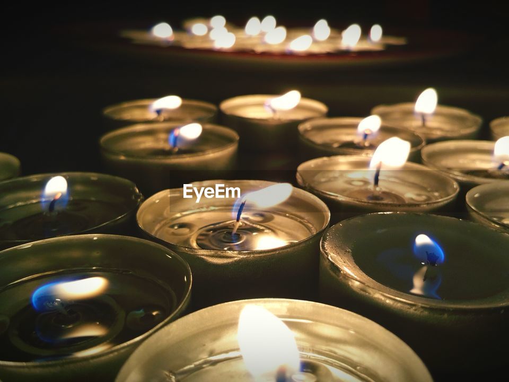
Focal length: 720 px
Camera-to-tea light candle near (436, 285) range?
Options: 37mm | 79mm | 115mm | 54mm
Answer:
115mm
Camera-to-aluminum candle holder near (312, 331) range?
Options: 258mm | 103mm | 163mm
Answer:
103mm
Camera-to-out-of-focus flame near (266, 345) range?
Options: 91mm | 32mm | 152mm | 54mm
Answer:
91mm
